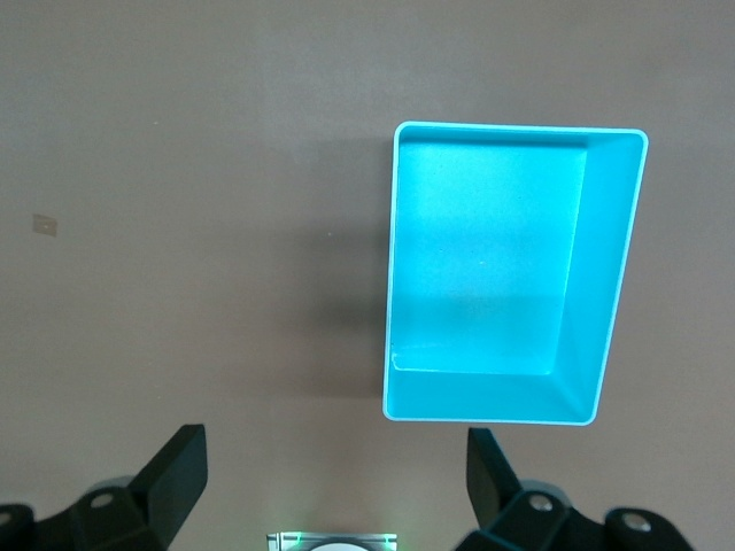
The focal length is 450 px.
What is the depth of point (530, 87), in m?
0.495
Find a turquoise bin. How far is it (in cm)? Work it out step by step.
Pixel: (511, 217)
Opposite edges: (389, 269), (621, 278)
Size in pixels = sqrt((621 - 389)^2 + (278 - 269)^2) = 232 px
Physical size: about 25.6 cm
Distance from the camera = focal length * physical size / size in pixels = 450 * 25.6 / 232 = 49.7 cm
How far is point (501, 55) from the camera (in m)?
0.487
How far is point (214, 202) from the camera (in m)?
0.534
